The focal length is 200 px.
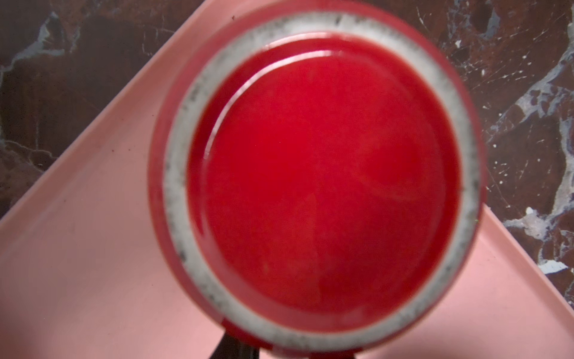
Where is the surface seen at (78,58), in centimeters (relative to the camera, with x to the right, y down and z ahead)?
(-12.8, -7.0, 12.4)

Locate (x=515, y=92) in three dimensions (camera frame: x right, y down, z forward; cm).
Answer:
(15.5, -5.4, 13.6)

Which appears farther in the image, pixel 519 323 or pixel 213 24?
pixel 519 323

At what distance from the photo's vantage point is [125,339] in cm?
13.1

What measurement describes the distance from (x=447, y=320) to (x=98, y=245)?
23.7 cm

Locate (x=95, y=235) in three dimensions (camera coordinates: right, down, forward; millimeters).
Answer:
(-120, 33, 127)

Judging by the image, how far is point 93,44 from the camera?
0.12 metres

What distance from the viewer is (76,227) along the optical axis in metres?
0.13

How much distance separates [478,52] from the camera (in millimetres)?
134

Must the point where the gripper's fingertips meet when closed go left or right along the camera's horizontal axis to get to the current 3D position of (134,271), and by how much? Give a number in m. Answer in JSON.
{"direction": "left", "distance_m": 0.096}

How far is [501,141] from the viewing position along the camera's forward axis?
0.450 feet

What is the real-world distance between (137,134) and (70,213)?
0.206ft

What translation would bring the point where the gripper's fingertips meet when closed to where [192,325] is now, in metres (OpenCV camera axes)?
(-0.061, 0.040, 0.038)

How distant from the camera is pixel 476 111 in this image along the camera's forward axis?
0.14m

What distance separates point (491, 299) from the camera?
0.14 m

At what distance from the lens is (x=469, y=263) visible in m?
0.14

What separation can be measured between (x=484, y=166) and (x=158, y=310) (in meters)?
0.23

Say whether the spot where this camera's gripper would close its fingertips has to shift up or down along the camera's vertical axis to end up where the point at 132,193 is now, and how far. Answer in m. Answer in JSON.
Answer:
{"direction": "up", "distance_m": 0.042}

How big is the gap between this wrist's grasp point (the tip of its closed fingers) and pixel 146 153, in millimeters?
113

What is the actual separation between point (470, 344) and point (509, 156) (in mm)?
125

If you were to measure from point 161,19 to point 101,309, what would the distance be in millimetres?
176

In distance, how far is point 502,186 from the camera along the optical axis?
13.9cm

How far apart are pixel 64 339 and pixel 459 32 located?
31.8cm
